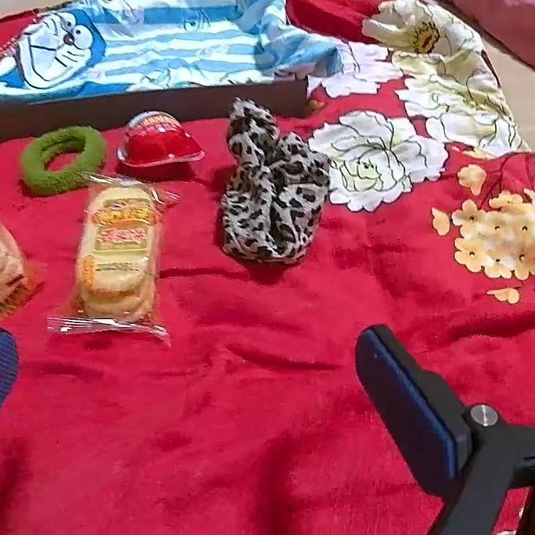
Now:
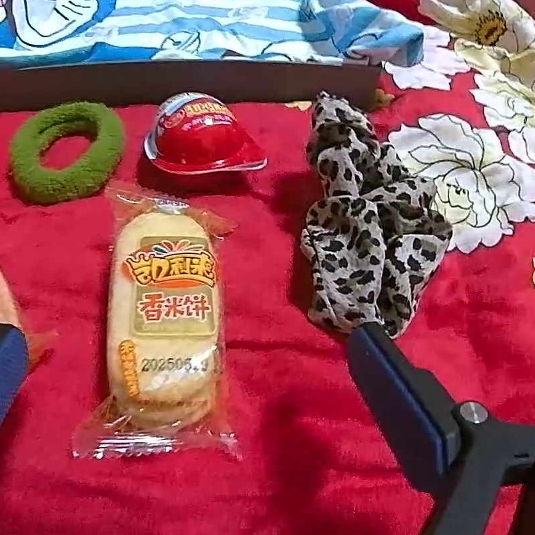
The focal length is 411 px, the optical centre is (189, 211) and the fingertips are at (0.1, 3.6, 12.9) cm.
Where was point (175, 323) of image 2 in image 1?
[121, 245]
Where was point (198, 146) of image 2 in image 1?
[156, 148]
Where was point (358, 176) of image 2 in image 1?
[258, 151]
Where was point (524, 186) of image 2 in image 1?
[430, 157]
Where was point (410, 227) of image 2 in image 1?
[294, 180]
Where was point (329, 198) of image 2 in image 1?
[238, 169]
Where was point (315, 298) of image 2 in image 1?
[225, 234]
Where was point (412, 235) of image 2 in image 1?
[296, 185]
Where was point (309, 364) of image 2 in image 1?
[223, 284]
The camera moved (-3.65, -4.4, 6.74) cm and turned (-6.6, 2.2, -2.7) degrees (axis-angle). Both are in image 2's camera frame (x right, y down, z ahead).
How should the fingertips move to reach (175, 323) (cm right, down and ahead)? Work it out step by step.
Same point in image 1: (121, 245)
Lens distortion: small
Without the rotation = (121, 245) rotated by (6.6, -2.2, 2.7) degrees = (104, 194)
Shift in y = 194 − 323 = -129 px
Pixels from centre = 194 − 211 = -17 px
Depth = (focal length × move down − pixels from centre × move ahead) ÷ shift = (411 × (-4.4) − (-17) × 6.74) ÷ (-129) = (-1808.4 − (-114.58)) ÷ (-129) = -1693.82 ÷ (-129) = 13.1 cm
Right of the camera = (x − centre x) × depth ÷ focal length = (175 − 189) × 13.1 ÷ 411 = -0.4 cm
Down from the camera = (y − centre y) × depth ÷ focal length = (323 − 211) × 13.1 ÷ 411 = 3.6 cm
Offset = (right, down, depth) − fingertips = (-0.4, 3.6, 13.1) − (0.1, 3.6, 12.9) = (-0.5, 0.0, 0.2) cm
Between the fingers? yes
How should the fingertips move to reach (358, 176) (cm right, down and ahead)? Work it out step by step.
Same point in image 1: (258, 151)
Lens distortion: too large to triangulate
Depth ≈ 15.6 cm
Right of the camera ≈ 6.9 cm
Down from the camera ≈ -1.4 cm
Offset = (right, down, depth) − fingertips = (6.9, -1.4, 15.6) − (0.1, 3.6, 12.9) = (6.8, -5.0, 2.7) cm
Between the fingers? no
